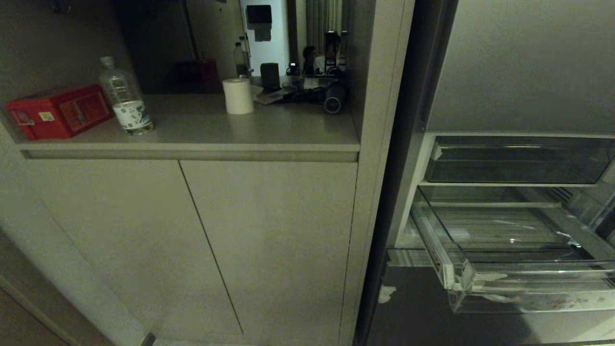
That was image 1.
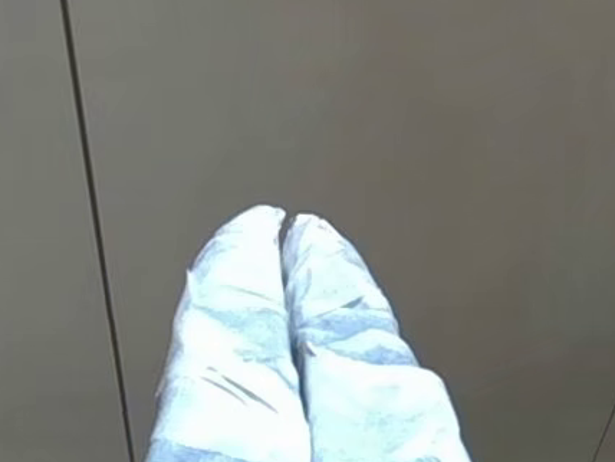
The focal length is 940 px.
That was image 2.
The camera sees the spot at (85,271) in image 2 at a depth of 702 mm.
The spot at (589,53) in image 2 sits 642 mm from the camera.
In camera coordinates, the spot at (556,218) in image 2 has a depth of 732 mm.
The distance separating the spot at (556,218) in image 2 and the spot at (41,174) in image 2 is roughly 383 mm.
